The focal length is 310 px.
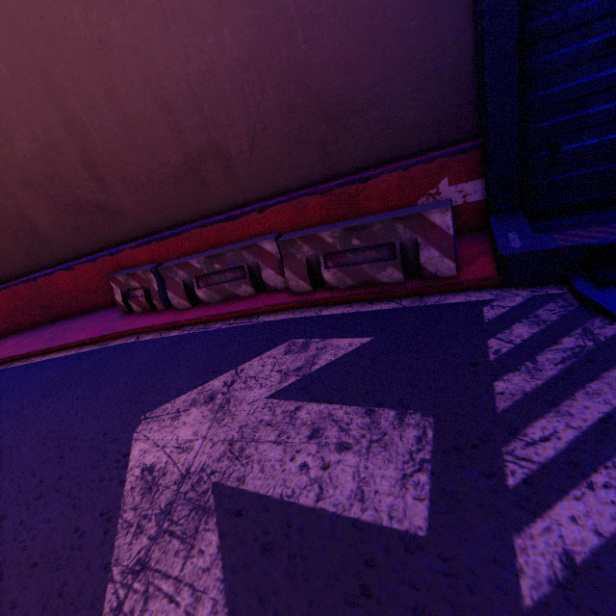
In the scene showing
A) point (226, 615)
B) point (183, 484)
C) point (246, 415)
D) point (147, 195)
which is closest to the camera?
point (226, 615)

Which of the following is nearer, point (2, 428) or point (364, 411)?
point (364, 411)

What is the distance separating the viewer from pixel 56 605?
2.15 m

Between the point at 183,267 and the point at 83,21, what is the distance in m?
4.56

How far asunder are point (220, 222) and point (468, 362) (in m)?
5.16

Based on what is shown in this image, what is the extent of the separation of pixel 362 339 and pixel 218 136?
4879 mm

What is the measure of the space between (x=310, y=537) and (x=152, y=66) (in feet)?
24.1

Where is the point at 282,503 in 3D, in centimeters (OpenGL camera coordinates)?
(-19, -144, -227)

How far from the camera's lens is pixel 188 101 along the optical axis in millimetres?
5688

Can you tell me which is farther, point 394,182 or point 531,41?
point 394,182

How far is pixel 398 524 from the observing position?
1.93m

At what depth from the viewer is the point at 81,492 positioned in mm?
2980

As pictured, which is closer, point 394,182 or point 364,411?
point 364,411

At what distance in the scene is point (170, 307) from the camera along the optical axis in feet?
21.0

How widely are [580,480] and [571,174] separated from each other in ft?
13.6

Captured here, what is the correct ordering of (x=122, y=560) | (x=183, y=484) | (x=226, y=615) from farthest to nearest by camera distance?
(x=183, y=484)
(x=122, y=560)
(x=226, y=615)

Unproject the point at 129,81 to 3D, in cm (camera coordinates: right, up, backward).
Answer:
(-332, 421, -573)

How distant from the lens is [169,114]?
19.3 feet

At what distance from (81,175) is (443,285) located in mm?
7876

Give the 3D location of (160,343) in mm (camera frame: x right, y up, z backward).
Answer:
(-2584, -614, -5387)

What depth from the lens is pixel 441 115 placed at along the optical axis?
4.76 metres

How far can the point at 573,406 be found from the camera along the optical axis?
87.1 inches

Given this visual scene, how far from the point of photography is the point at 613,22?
3350 millimetres
